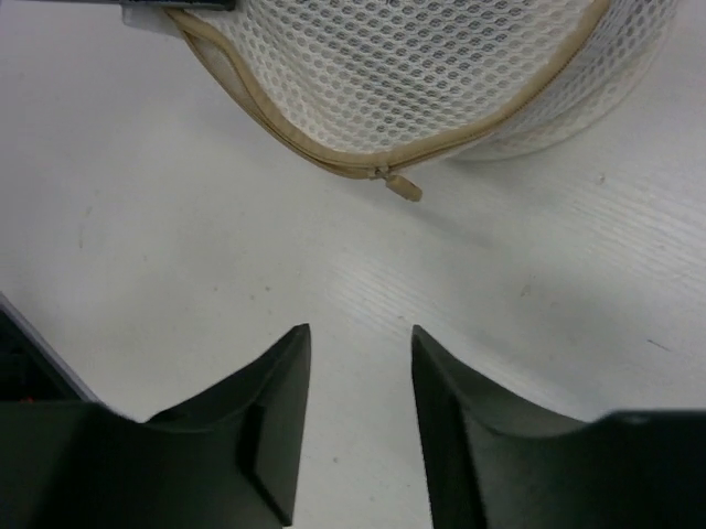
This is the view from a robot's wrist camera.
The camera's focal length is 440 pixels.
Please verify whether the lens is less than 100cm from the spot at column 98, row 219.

yes

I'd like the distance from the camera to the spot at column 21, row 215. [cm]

46.6cm

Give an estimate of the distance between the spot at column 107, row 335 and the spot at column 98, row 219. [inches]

4.2in

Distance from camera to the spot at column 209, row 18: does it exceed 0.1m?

yes

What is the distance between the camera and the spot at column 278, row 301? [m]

0.300m

